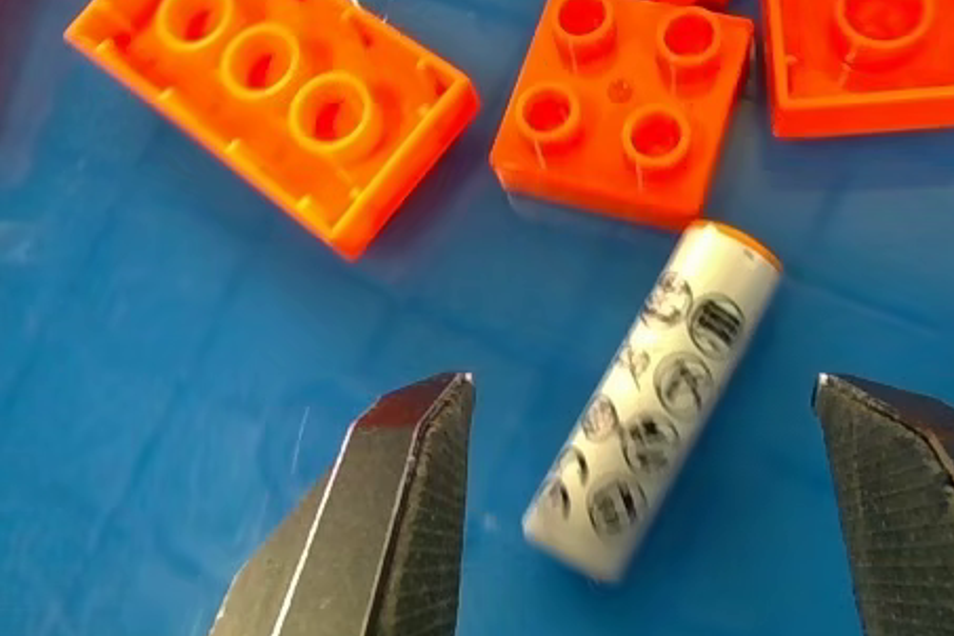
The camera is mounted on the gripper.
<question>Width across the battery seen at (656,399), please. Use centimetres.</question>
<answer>1.6 cm</answer>
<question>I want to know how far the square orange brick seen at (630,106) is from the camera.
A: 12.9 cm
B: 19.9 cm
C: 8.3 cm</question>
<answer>A</answer>
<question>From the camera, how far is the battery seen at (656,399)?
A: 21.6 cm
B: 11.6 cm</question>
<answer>B</answer>
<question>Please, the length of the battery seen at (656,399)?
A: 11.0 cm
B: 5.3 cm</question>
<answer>B</answer>
